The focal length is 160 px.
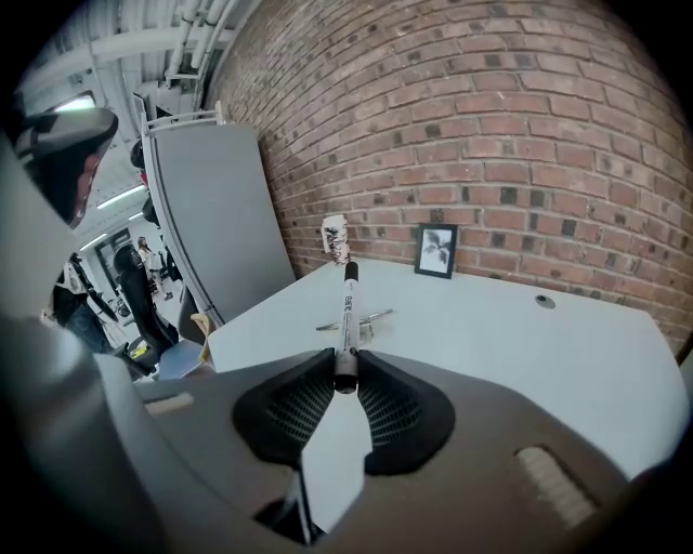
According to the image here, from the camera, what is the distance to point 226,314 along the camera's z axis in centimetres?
68.6

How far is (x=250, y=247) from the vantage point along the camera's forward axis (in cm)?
74.1

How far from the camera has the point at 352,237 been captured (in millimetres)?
645

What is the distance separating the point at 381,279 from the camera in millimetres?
486

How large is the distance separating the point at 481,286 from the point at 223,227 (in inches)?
38.13

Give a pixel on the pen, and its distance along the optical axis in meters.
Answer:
(348, 305), 0.132 meters

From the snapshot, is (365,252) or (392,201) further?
(365,252)

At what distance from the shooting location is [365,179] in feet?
1.62

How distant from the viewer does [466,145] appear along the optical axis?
0.926ft

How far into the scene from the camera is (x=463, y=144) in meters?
0.28

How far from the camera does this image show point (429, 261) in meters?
0.44

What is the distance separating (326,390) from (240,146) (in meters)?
0.96

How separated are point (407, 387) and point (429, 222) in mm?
473

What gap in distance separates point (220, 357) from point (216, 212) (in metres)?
0.61

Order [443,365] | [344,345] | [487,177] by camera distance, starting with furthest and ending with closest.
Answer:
[487,177] → [443,365] → [344,345]

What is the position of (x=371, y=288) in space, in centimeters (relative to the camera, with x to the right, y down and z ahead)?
(7.0, 4.5, 45.3)

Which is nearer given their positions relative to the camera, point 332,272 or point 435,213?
point 435,213

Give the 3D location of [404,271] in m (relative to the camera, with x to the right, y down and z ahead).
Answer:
(0.182, -0.004, 0.503)
